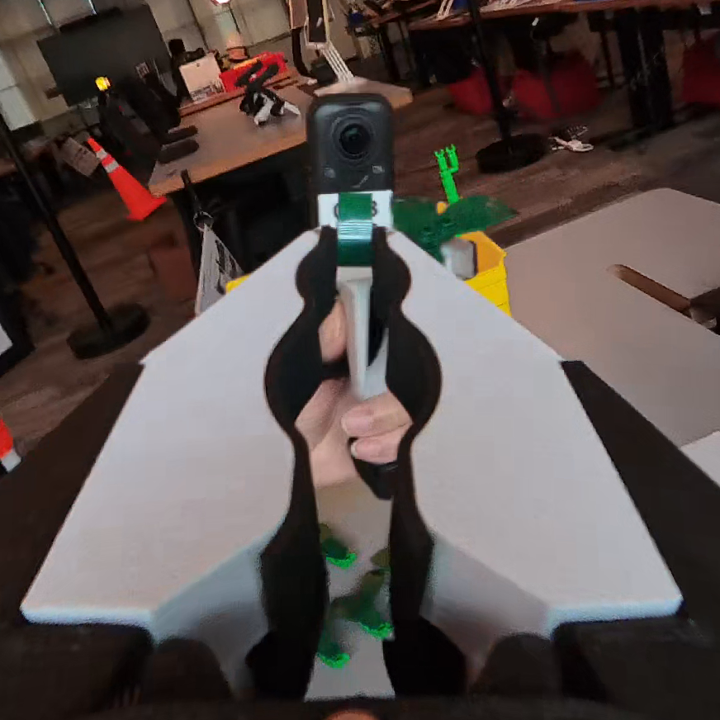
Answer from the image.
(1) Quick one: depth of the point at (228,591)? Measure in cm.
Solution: 7.0 centimeters
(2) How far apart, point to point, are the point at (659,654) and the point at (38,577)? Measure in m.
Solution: 0.060 meters
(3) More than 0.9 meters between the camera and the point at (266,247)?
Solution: yes
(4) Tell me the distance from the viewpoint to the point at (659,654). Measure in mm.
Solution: 64 millimeters
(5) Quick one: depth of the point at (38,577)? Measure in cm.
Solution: 7.0 centimeters
